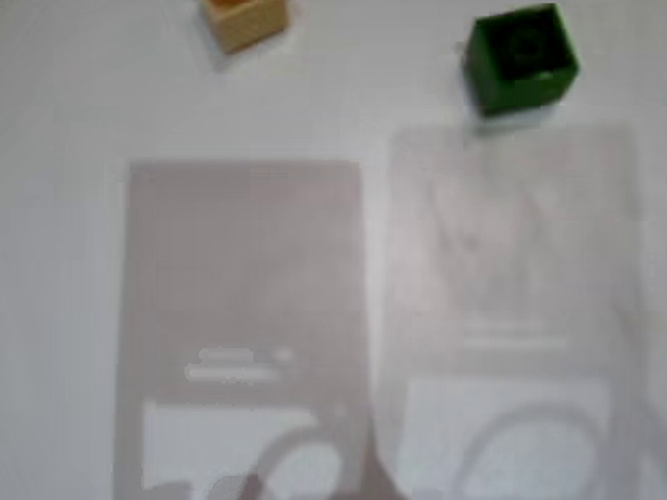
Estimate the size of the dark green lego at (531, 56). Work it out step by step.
True size ≈ 2.3 cm
Endpoints: (465, 71), (572, 48)
Size in the image = √((572 − 465)² + (71 − 48)²) = 109 px
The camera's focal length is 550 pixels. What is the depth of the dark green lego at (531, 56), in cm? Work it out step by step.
Depth = focal length × true size ÷ size in the image = 550 × 2.3 ÷ 109 = 11.6 cm
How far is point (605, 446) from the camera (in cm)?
11.6
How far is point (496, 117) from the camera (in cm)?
12.8
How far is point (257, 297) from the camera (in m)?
0.12
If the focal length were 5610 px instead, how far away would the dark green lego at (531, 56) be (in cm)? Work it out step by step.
Depth = focal length × true size ÷ size in the image = 5610 × 2.3 ÷ 109 = 118.4 cm
